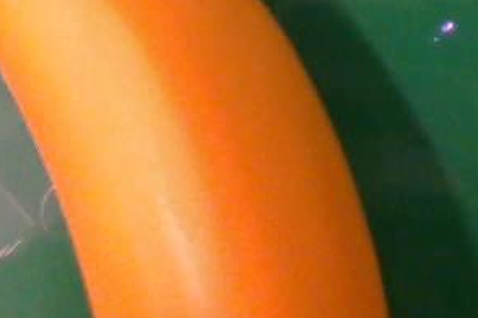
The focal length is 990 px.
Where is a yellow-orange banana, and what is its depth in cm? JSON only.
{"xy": [171, 145], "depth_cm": 11.3}
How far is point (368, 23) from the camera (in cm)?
14.9
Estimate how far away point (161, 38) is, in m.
0.12
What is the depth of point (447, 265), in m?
0.15
